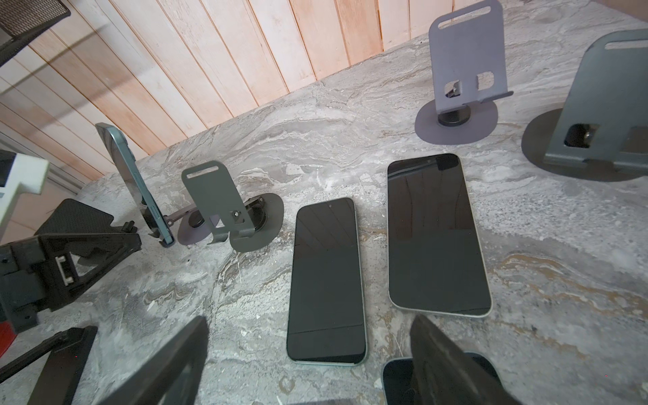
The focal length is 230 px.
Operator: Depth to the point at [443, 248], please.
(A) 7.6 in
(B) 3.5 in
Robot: (A) 7.6 in
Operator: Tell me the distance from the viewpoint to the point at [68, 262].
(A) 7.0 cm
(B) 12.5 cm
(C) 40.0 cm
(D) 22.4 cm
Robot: (D) 22.4 cm
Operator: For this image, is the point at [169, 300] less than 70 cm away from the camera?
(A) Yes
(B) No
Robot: (A) Yes
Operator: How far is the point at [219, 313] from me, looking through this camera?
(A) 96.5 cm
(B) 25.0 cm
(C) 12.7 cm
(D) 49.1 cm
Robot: (B) 25.0 cm
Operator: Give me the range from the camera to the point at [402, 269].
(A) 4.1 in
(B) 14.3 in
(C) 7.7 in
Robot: (C) 7.7 in
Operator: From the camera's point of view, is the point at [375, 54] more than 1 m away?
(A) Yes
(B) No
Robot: (B) No
